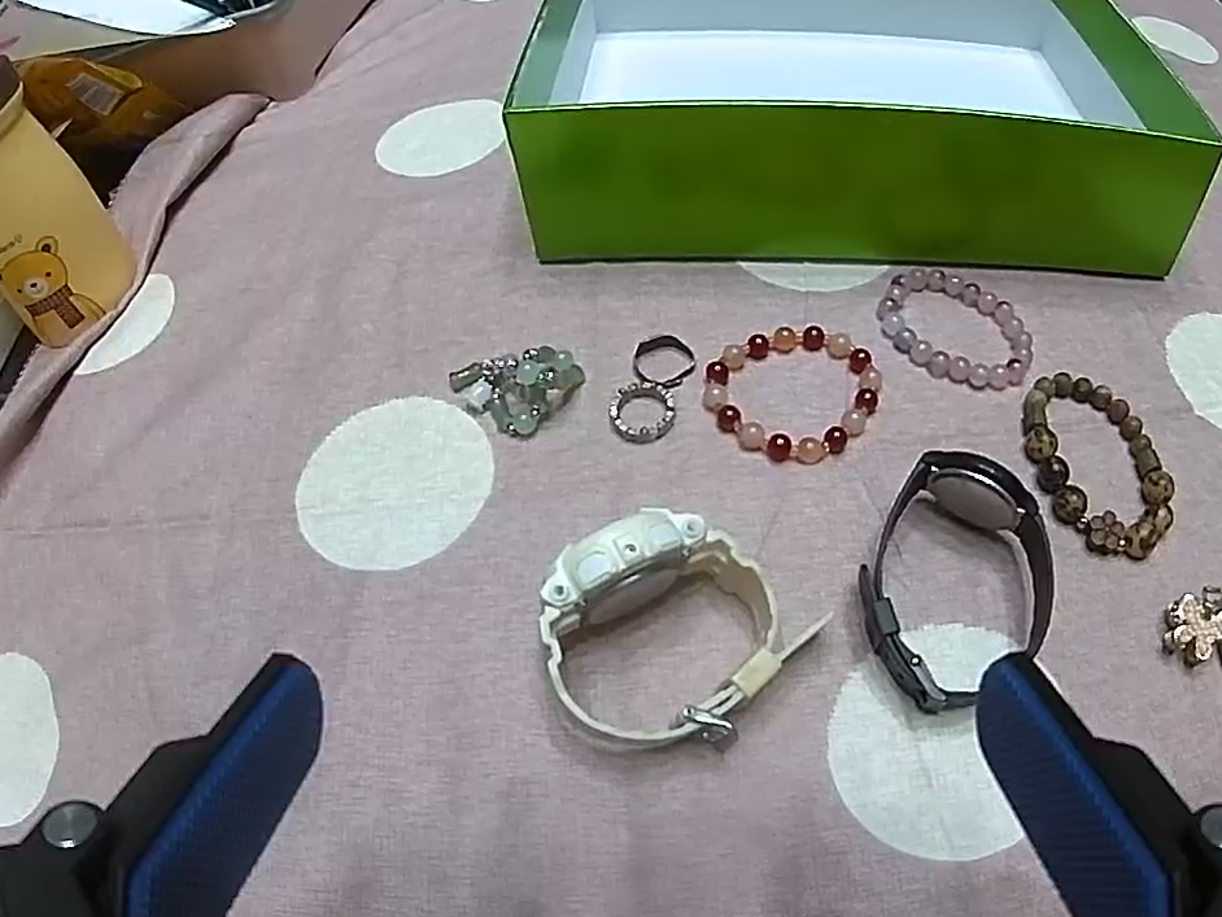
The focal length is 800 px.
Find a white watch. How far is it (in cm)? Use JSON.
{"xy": [628, 566], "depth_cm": 19.4}
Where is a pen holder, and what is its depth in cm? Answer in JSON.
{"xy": [274, 44], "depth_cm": 40.0}
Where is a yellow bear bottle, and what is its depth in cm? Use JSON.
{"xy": [36, 226], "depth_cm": 27.8}
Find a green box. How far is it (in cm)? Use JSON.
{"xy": [728, 144], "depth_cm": 26.3}
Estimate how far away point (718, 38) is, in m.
0.418
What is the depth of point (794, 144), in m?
0.261
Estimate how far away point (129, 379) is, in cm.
30.1
